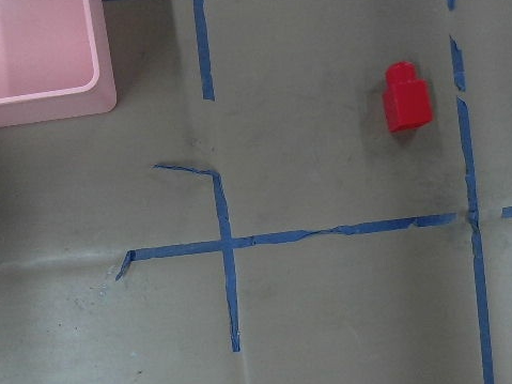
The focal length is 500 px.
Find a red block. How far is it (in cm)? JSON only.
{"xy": [407, 96], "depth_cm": 43.8}
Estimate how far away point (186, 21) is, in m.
0.458
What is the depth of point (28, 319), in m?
0.461
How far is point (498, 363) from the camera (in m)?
0.485
